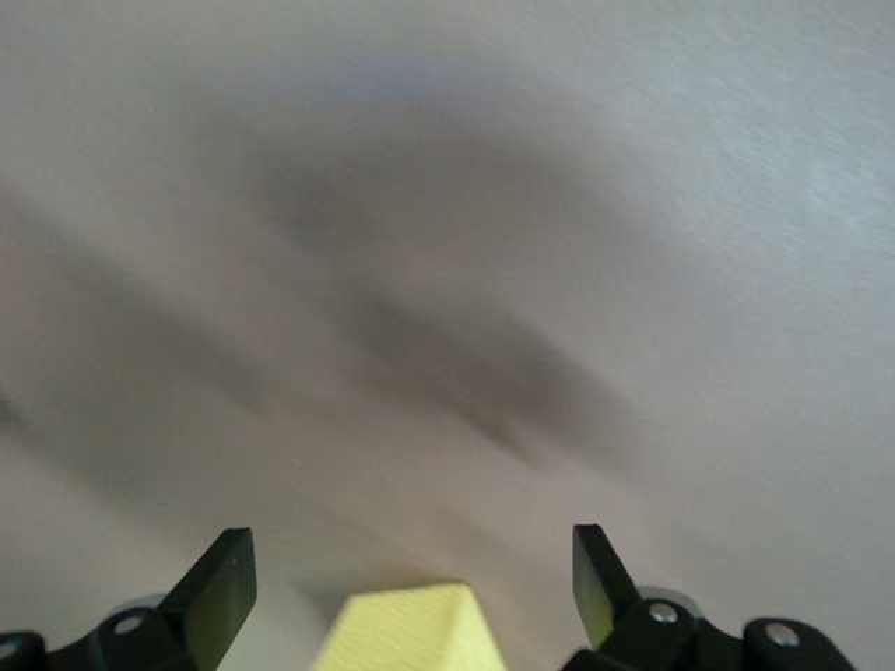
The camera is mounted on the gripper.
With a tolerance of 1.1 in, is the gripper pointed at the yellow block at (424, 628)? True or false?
false

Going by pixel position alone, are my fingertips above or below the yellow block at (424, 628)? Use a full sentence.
The fingertips appear above the yellow block at (424, 628) in the image.

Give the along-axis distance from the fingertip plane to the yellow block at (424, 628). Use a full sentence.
Ignoring sideways offset, the yellow block at (424, 628) is ahead of the fingertips along the approach axis by 0.039 m.

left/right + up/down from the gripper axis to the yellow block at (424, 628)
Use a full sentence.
The in-plane displacement from the gripper axis to the yellow block at (424, 628) amounts to 0.001 m to the right and 0.059 m down.

